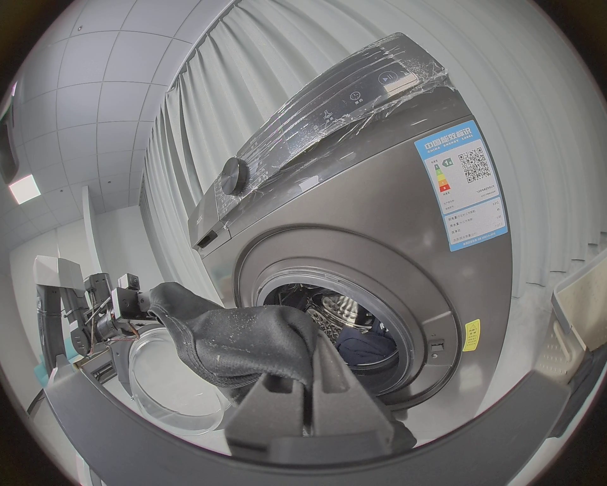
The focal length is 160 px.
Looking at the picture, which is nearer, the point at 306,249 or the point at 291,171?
the point at 291,171

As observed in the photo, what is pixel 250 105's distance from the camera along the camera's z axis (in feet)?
2.704

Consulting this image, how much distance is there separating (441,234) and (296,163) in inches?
6.75

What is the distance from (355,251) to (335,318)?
0.529 metres

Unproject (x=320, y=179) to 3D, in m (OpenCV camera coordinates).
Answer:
(0.018, -0.070, 0.176)

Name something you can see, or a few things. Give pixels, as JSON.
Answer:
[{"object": "garment", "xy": [246, 342]}, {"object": "laundry basket", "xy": [573, 323]}]

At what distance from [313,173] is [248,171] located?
105 millimetres

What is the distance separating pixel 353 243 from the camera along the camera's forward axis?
187 mm

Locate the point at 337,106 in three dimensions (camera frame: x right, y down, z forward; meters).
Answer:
(0.034, -0.139, 0.136)

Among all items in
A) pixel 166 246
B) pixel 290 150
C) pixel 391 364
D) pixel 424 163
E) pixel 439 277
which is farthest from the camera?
pixel 166 246

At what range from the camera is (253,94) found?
80.3 cm

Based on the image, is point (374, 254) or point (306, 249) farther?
point (306, 249)

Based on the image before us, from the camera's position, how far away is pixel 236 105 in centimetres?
82.4

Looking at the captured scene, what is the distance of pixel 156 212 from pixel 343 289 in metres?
2.647

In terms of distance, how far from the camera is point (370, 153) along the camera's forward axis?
0.141m

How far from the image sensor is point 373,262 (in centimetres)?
18.2

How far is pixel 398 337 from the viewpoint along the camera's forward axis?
0.609ft

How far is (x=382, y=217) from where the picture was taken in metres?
0.157
